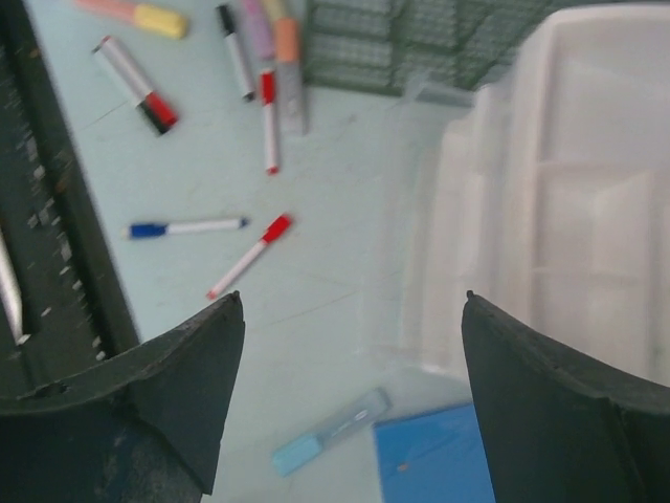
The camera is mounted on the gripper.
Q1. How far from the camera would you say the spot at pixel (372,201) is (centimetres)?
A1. 47.2 centimetres.

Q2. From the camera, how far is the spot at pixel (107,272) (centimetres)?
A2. 42.8 centimetres.

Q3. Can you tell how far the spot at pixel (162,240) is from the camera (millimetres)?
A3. 435 millimetres.

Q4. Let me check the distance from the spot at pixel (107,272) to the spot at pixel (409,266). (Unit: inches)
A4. 11.5 inches.

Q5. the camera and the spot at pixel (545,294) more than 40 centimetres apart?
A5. No.

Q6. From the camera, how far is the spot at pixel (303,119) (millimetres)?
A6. 474 millimetres.

